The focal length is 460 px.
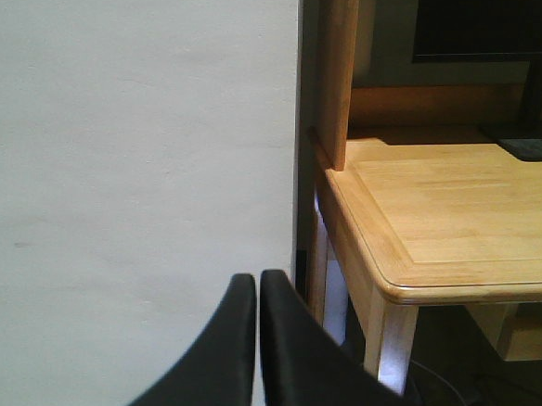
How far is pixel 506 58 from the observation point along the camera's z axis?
0.747 metres

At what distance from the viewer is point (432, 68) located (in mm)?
944

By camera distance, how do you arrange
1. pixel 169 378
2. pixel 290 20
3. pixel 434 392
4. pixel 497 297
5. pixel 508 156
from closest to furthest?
pixel 169 378, pixel 497 297, pixel 290 20, pixel 508 156, pixel 434 392

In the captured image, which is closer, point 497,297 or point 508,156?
point 497,297

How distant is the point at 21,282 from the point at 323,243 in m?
0.539

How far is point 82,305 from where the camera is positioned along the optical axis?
2.692 feet

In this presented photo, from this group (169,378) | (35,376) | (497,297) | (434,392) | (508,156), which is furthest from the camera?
(434,392)

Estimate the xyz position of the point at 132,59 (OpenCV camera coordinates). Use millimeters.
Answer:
(-195, -202, 640)

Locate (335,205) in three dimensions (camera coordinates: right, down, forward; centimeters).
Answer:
(9.5, 0.3, 68.2)

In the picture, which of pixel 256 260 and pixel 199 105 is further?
pixel 256 260

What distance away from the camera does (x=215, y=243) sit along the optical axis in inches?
30.97

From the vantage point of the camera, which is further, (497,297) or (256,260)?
(256,260)

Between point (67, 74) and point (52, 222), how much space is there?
0.246 meters

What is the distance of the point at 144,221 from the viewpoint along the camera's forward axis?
75.8 centimetres

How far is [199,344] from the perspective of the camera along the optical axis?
0.085m

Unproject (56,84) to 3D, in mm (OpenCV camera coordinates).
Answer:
(-306, -169, 647)

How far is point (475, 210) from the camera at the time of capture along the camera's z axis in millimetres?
613

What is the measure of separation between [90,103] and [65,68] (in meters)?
0.057

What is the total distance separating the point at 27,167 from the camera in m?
0.700

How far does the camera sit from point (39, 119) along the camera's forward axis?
0.668 meters

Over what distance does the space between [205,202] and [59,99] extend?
0.870 ft

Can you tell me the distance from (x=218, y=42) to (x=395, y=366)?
0.475m

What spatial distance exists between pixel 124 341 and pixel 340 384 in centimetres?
87.3
